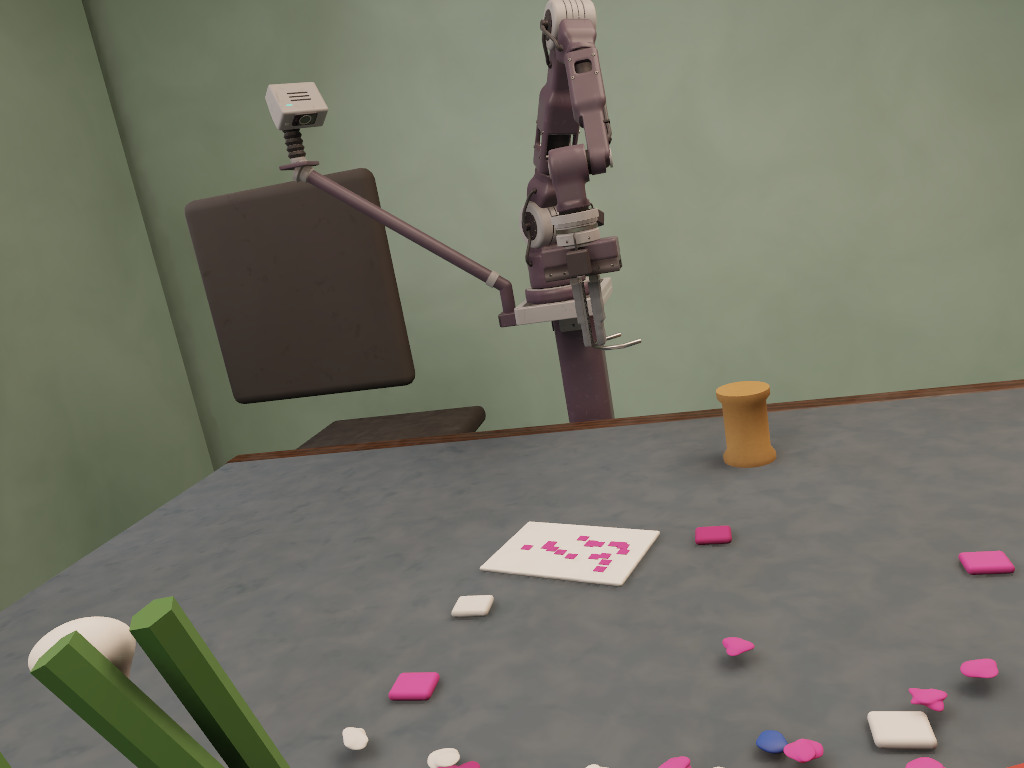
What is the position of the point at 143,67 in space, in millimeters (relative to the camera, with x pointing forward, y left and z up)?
(3102, 1452, 1247)

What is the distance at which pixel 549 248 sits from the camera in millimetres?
1166

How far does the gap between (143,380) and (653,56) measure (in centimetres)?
226.3

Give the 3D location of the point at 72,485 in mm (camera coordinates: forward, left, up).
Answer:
(2713, 1514, -350)

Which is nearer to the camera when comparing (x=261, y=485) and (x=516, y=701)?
(x=516, y=701)

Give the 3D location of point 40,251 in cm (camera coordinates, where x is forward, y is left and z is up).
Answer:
(268.9, 161.0, 45.3)

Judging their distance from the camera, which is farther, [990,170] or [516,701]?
[990,170]

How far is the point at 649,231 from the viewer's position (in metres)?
2.842

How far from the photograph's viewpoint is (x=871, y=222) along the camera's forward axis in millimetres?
2671

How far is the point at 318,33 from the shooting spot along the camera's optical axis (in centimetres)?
291.3

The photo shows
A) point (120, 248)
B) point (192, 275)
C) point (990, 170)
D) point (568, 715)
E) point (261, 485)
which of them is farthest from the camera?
point (192, 275)

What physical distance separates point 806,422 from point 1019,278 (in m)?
1.783

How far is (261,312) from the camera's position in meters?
2.035

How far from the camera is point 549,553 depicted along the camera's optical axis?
1.028 m

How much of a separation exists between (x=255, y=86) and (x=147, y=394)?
50.06 inches

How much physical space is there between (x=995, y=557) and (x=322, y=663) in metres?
0.735

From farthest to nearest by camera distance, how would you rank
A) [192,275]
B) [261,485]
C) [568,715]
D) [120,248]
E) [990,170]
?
[192,275]
[120,248]
[990,170]
[261,485]
[568,715]

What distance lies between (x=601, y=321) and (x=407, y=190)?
2.004 m

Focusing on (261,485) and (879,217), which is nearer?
(261,485)

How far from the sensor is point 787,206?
2.716 m

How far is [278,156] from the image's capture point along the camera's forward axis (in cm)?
307.8

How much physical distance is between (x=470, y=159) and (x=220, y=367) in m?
1.426

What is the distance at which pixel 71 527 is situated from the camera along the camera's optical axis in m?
2.690
